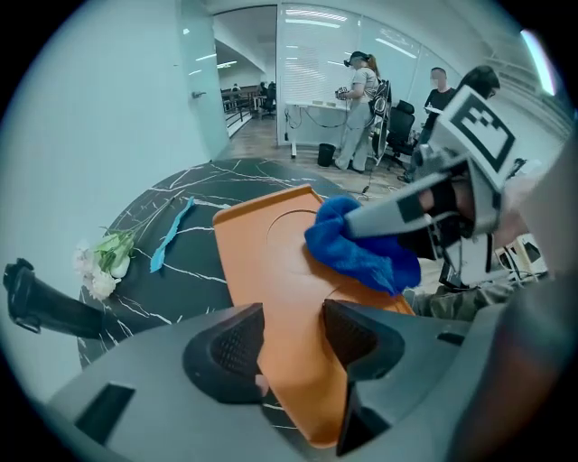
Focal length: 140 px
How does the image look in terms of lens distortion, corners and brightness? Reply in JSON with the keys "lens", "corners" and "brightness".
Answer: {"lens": "wide-angle, fisheye-like", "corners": "dark", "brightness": "well lit"}
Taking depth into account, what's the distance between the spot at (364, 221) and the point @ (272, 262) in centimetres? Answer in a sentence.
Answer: The point @ (272, 262) lies at a distance from the spot at (364, 221) of about 8.7 cm.
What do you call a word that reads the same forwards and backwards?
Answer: A palindrome
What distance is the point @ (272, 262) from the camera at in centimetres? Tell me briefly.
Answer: The point @ (272, 262) sits 11.8 cm from the camera.
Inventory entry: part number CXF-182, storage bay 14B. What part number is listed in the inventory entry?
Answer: The listed part number is CXF-182.
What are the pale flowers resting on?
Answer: The dark marble-patterned table
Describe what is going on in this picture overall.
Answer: Grippers are working over a dark, marble-patterned round table, with one holding an orange tray-like board and another pressing a blue cloth against it. Flowers and a light blue item also lie on the table. In the background, people stand in a bright room with glass panels, and one of them wears a headset.
